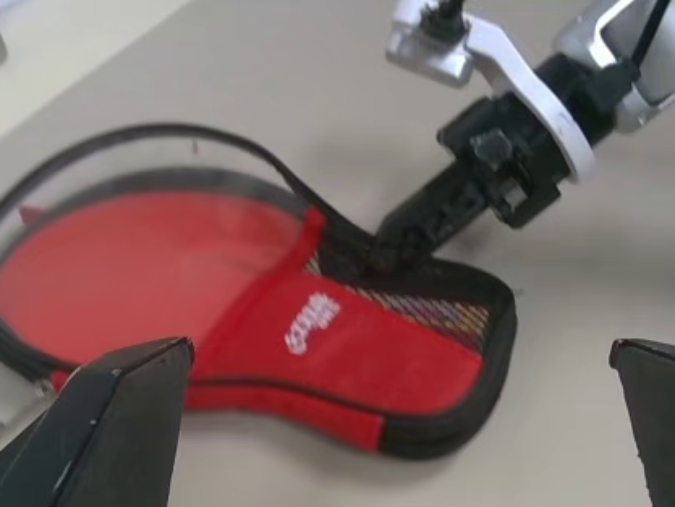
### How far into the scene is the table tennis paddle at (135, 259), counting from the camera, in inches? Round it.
14 in

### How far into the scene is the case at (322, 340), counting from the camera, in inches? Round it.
11 in

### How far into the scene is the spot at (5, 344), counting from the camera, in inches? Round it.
11 in

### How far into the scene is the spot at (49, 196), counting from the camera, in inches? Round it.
16 in

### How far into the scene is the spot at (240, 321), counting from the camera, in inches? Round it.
12 in

